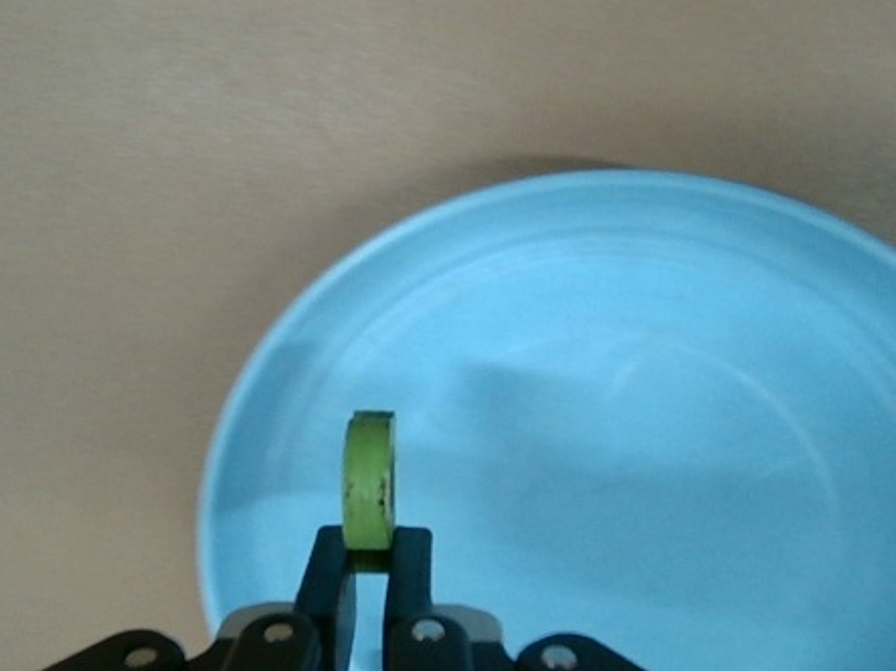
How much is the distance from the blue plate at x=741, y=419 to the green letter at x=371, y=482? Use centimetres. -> That's roughly 9.7 centimetres.
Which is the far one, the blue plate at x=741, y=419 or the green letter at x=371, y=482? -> It would be the blue plate.
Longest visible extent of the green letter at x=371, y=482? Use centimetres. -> My estimate is 2.9 centimetres.
